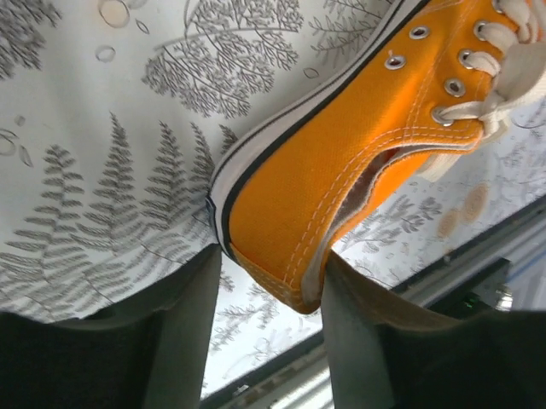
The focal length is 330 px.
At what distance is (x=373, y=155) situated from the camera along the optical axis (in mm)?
123

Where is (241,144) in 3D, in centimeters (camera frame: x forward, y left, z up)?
(14.3, 1.5, 2.8)

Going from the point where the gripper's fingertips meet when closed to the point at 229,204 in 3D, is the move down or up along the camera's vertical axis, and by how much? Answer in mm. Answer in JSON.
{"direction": "up", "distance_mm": 21}

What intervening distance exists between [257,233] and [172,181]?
1.85 inches

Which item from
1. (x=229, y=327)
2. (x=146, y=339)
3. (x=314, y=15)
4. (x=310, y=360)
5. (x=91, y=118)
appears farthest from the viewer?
(x=310, y=360)

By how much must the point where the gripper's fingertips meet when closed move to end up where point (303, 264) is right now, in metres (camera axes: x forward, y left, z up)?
(-0.035, -0.014, -0.001)

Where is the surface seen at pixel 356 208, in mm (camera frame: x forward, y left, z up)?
(124, -30, 0)

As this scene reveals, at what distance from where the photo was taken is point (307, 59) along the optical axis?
0.516ft

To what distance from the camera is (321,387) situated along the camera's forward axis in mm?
257

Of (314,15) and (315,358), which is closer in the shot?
(314,15)

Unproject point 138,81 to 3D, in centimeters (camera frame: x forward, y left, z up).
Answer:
(12.2, 5.0, 4.7)

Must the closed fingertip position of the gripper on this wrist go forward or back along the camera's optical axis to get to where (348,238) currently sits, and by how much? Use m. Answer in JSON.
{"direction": "forward", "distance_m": 0.068}

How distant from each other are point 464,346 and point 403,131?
0.102m

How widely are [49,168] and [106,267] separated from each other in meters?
0.046

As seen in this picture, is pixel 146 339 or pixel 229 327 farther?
pixel 229 327

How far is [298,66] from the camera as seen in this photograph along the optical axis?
0.511 ft

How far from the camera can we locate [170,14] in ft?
0.395

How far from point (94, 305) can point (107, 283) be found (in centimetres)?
1.1

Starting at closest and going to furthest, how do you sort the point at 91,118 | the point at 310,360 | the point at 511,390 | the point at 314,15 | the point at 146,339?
the point at 511,390
the point at 146,339
the point at 91,118
the point at 314,15
the point at 310,360

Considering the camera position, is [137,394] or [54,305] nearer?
[137,394]

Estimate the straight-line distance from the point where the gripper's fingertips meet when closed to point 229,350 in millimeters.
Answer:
80

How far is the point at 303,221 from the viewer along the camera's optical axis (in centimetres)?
11.7

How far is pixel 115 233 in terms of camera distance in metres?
0.135

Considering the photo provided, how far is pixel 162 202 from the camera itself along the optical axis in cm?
14.2

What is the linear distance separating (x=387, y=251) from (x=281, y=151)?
0.154 meters

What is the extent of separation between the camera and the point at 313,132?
0.128 meters

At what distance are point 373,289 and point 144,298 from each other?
0.202 feet
